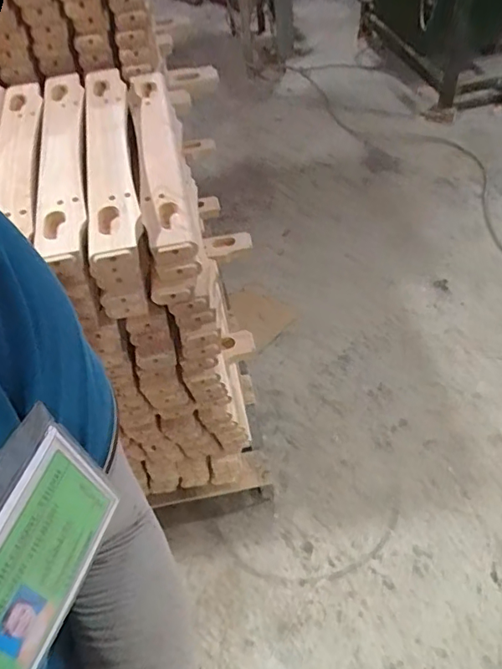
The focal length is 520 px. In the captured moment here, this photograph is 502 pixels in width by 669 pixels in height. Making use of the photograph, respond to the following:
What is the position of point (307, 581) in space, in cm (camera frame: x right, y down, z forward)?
(13.2, 57.9, 122.7)

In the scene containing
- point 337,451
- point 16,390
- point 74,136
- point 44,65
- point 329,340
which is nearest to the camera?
point 16,390

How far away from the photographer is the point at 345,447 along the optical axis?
142.1cm

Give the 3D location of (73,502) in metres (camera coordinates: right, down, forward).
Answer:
(-0.082, 0.077, 0.242)

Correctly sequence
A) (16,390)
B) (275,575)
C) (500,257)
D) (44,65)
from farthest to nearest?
(500,257), (275,575), (44,65), (16,390)

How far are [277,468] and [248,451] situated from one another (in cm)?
13.3

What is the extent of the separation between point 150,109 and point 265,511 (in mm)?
973

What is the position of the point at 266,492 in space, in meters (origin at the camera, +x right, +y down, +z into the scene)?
(0.040, 0.409, 1.353)

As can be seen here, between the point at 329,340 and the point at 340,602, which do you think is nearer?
the point at 340,602

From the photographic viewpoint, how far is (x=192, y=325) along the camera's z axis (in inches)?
32.39

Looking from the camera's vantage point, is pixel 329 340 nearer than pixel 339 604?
No

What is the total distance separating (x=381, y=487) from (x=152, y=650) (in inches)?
43.71

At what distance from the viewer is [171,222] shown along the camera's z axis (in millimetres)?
811

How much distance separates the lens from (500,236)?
193.2 cm

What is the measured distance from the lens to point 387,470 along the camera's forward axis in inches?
54.02

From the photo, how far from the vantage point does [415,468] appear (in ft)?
4.521

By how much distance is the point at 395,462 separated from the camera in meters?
1.386

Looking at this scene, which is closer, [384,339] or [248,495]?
[248,495]

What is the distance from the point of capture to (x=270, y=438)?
1.485 metres

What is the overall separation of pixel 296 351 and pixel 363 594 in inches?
28.48

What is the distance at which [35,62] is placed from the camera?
1.093 meters

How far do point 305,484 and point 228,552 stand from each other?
25.7cm

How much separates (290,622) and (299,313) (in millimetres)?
942
